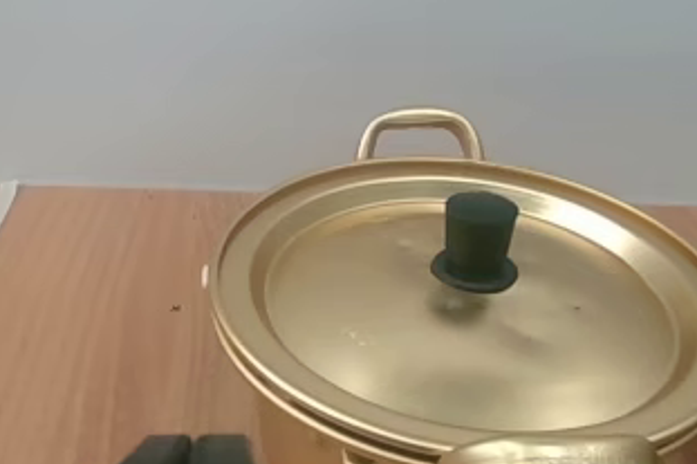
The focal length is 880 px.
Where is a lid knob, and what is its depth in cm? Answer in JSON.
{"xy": [476, 238], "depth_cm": 27.3}
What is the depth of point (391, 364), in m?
0.254
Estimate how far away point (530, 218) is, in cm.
34.2
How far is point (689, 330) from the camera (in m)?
0.276
